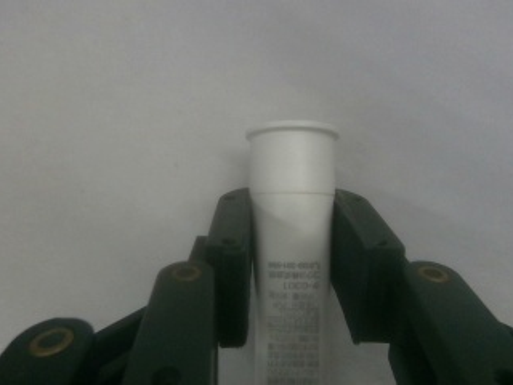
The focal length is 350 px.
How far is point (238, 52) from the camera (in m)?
0.12
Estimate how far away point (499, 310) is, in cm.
10.8
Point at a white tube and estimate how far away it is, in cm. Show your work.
Pixel: (292, 210)
Endpoints: (257, 253), (329, 253)
Size in the image = 329 - 257 = 72 px
True size: about 1.6 cm
Distance from the camera = focal length * true size / size in the image = 350 * 1.6 / 72 = 7.8 cm
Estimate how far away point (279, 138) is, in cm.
7.8
